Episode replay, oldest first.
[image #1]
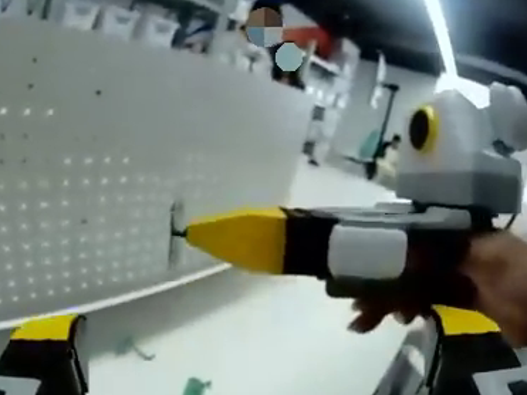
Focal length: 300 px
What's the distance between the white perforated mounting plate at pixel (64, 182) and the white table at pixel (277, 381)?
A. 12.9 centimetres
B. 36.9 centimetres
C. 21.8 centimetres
B
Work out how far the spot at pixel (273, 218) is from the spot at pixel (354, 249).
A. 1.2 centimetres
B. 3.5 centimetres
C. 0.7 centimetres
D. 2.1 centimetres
B
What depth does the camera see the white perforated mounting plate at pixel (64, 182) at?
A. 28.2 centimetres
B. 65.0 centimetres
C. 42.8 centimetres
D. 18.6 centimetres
A
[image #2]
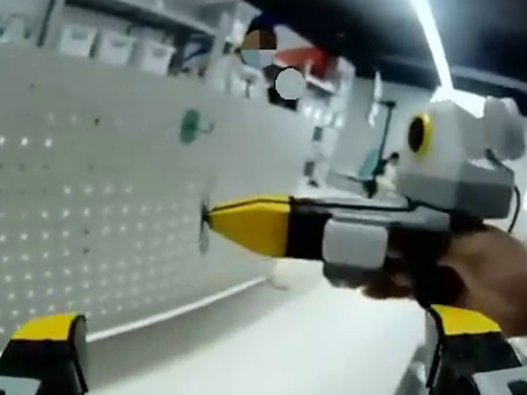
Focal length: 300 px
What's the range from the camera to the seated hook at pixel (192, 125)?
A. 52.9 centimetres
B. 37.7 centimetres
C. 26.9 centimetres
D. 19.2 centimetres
B
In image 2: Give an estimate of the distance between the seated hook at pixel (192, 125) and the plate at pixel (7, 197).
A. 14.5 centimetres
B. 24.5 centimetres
B
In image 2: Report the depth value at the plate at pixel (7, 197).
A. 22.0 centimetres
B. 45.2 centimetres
A
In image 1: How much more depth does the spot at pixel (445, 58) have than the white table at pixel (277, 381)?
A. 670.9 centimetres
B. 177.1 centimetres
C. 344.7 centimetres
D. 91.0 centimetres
C
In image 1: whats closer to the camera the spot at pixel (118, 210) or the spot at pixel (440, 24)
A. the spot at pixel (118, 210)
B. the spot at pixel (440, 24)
A
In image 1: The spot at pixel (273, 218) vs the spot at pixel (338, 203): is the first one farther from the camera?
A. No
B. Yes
A
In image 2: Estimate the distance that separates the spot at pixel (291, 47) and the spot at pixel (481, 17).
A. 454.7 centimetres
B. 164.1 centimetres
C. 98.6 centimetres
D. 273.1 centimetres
D
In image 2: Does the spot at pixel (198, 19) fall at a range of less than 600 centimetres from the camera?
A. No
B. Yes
B
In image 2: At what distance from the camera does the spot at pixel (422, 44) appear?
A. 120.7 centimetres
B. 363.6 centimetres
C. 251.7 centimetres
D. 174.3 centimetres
B
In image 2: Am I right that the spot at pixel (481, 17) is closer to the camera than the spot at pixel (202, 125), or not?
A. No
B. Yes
A
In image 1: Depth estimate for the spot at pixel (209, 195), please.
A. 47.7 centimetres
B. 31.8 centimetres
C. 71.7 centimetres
A
